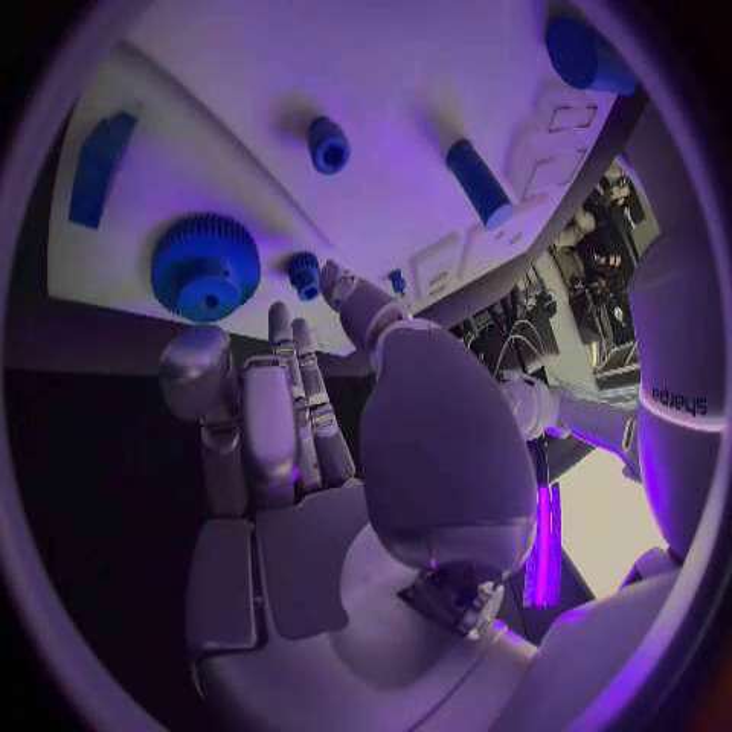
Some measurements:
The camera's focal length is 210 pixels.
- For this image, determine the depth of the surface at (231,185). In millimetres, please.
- Roughly 69 mm from the viewpoint.
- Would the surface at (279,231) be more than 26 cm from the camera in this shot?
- no
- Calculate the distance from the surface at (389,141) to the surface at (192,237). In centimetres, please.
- Best guess: 9.7 cm.
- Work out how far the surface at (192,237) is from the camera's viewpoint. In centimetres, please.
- Approximately 6.8 cm.
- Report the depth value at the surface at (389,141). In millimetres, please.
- I'd estimate 75 mm.
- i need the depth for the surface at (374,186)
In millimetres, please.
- Depth: 100 mm.
